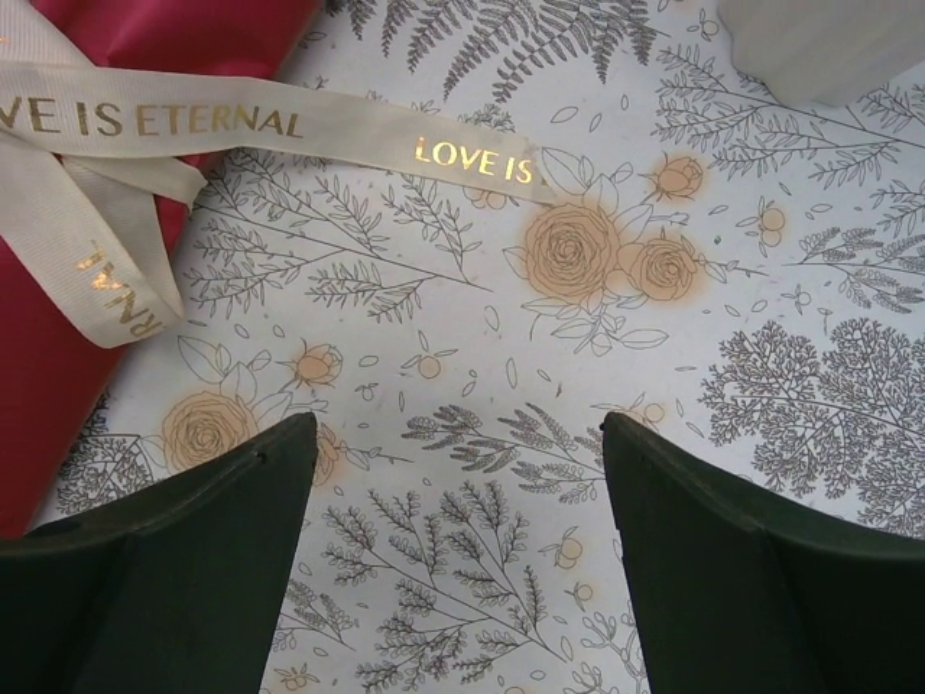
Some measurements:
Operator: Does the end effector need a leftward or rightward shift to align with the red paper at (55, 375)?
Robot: The red paper at (55, 375)? left.
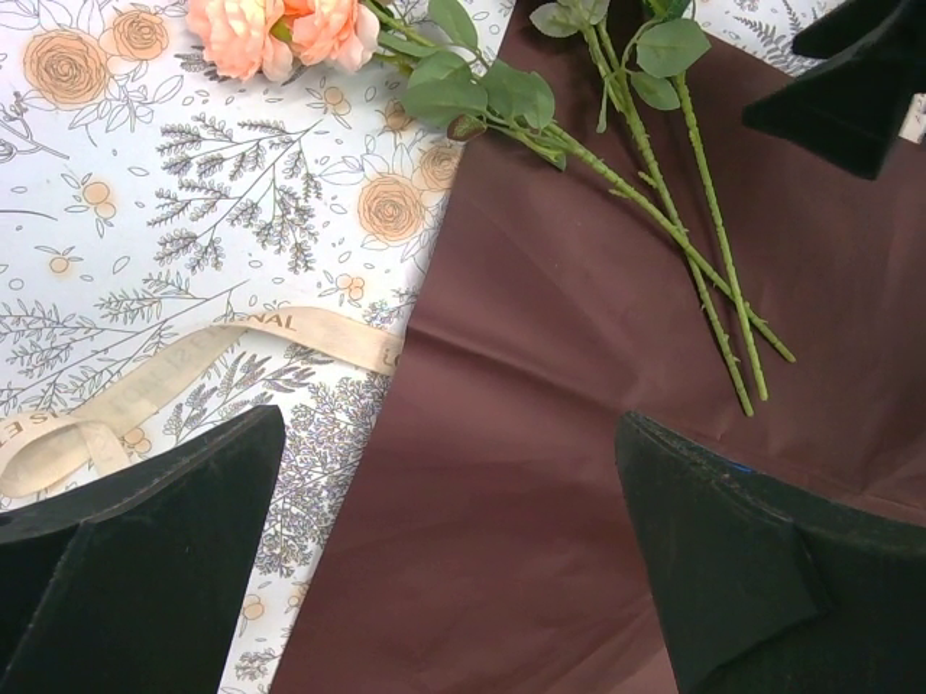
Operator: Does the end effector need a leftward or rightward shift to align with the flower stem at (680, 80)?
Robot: The flower stem at (680, 80)? right.
